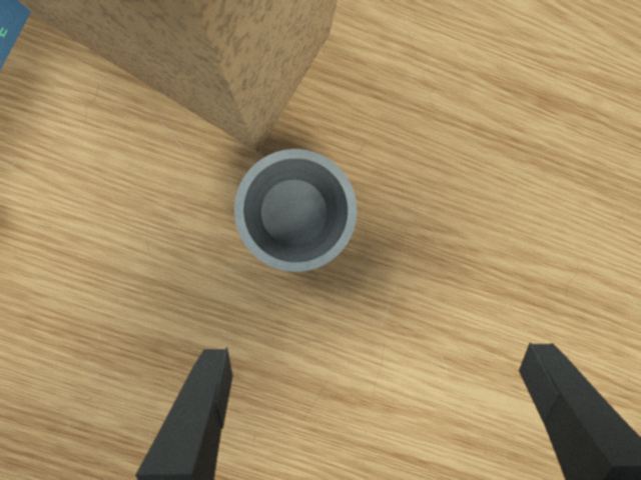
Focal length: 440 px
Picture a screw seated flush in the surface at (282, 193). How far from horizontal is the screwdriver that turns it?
90°
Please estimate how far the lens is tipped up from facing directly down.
5°
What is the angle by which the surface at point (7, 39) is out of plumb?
0°
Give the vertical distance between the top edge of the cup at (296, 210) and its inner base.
2.4 inches
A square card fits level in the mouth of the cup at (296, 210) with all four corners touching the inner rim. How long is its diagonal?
2.1 inches
